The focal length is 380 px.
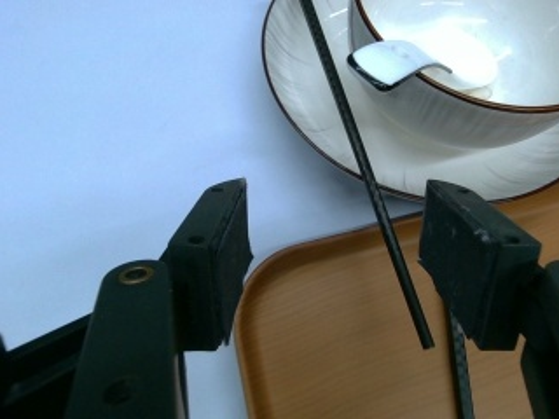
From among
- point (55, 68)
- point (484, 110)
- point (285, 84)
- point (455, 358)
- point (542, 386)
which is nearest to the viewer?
point (542, 386)

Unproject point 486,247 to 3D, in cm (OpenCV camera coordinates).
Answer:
(4.2, 0.8, 7.3)

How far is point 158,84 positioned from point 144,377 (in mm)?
197

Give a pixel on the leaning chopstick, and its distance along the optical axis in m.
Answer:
[364, 170], 0.156 m

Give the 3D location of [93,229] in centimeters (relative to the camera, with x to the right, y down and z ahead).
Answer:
(-8.7, 0.9, 18.5)

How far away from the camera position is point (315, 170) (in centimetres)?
19.8

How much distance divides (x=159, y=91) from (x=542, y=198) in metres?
0.21

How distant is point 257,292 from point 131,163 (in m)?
0.10

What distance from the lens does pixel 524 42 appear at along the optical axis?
0.18m

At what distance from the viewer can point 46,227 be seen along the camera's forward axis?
0.599 ft

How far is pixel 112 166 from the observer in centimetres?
19.9

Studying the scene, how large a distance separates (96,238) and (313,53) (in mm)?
147

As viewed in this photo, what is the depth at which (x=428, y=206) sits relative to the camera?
100mm

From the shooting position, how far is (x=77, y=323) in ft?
0.24

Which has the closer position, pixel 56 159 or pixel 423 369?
pixel 423 369

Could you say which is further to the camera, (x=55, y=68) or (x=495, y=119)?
(x=55, y=68)

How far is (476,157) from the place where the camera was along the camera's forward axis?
0.626ft

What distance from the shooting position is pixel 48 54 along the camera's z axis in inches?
8.72
